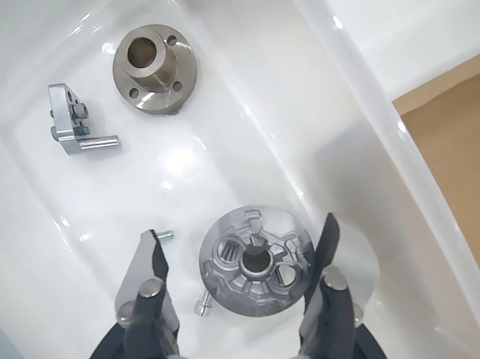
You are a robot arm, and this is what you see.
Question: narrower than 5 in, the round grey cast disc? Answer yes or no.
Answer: Yes

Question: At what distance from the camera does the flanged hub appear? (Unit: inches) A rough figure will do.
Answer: About 5 in

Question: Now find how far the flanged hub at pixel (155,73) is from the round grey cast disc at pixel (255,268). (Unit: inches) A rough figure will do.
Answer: About 5 in

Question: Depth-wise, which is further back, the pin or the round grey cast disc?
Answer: The pin

